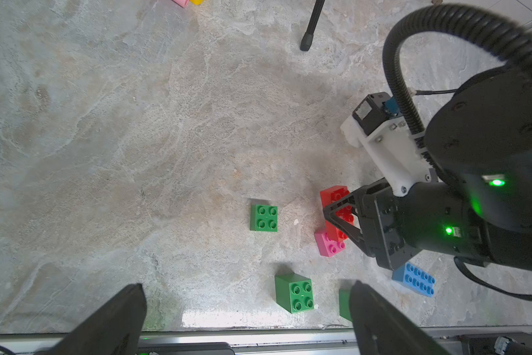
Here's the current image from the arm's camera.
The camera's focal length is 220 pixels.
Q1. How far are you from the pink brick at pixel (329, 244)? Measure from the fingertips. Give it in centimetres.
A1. approximately 25.0 centimetres

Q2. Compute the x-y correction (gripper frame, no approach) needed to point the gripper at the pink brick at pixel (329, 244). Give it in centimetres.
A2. right by 11.6 centimetres, down by 14.3 centimetres

